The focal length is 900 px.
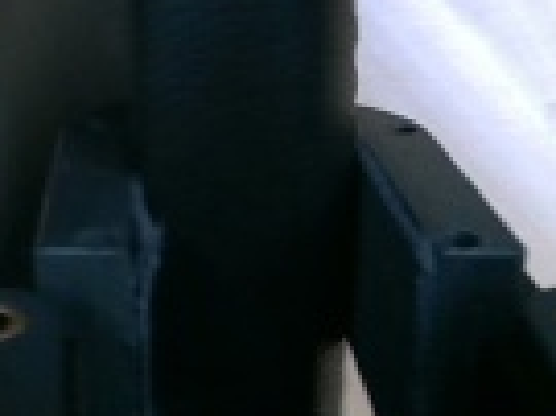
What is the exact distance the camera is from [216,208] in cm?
8.6

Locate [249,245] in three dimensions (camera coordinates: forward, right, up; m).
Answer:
(0.088, -0.003, -0.003)

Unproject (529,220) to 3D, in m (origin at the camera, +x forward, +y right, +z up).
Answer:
(0.257, 0.068, -0.003)

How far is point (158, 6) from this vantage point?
82mm

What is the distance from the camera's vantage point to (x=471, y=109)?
0.824ft

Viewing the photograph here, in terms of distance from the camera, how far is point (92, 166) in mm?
93

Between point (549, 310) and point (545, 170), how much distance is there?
0.187 m

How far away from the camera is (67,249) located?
7.8 centimetres

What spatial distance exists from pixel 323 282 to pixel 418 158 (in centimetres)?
1.6

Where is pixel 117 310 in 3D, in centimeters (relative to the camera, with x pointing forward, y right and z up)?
(8.0, -1.5, -0.9)

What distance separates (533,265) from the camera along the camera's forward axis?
259 millimetres

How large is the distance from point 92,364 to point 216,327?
0.044 ft

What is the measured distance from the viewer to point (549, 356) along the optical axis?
73 mm

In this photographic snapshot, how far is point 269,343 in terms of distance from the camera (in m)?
0.091

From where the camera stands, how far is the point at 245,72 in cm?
8.3

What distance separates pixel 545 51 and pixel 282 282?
189mm
